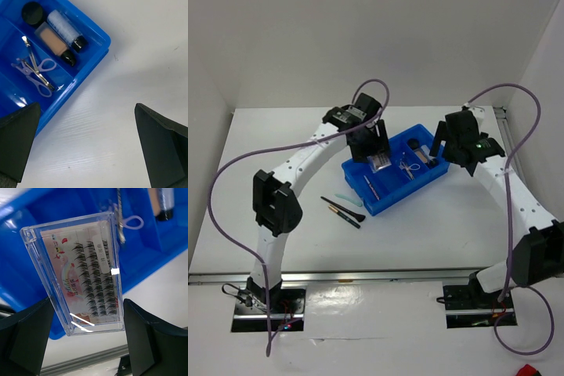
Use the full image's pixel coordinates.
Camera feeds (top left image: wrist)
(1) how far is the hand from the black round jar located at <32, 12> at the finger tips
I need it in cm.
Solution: 25.9 centimetres
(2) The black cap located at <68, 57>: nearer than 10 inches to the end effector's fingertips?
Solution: yep
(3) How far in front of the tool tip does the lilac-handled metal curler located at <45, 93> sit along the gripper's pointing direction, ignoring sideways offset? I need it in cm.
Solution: 13.2 centimetres
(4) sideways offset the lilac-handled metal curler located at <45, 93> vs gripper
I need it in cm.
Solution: 9.6 centimetres to the left
